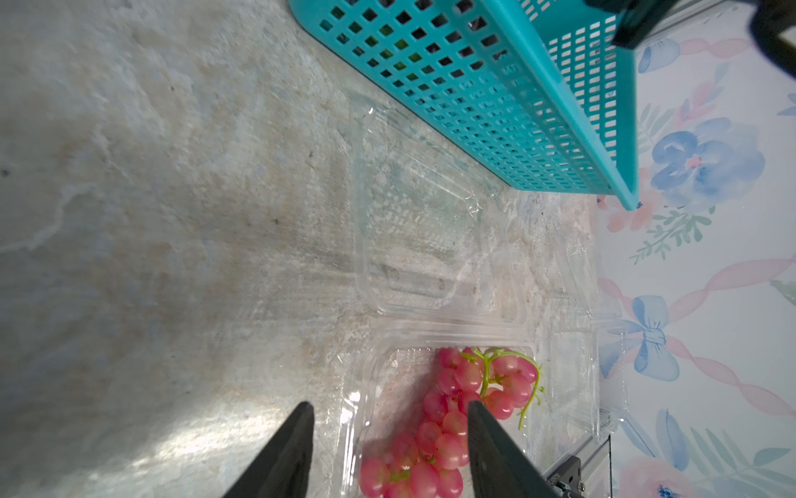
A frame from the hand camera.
TCP line-up move for the teal basket @ (512, 73)	Right by 62 mm; up by 101 mm.
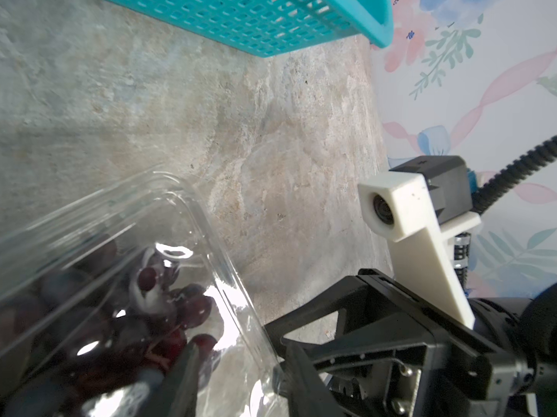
TCP line-up move for the teal perforated plastic basket @ (265, 12)	Right by 14 mm; up by 118 mm.
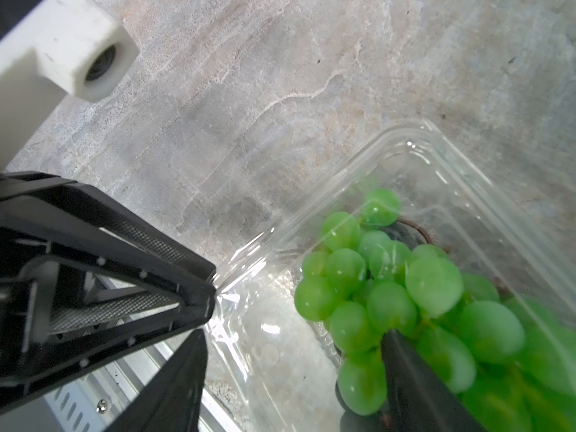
TCP line-up move for the container @ (276, 350)	Left by 20 mm; down by 84 mm.
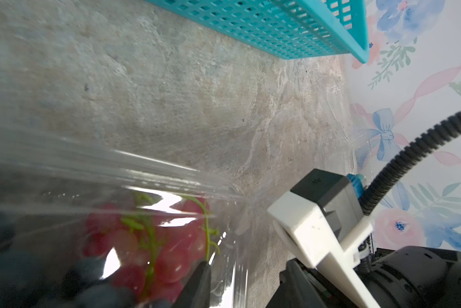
TCP line-up move for the teal basket @ (256, 2)	Right by 5 mm; up by 110 mm.
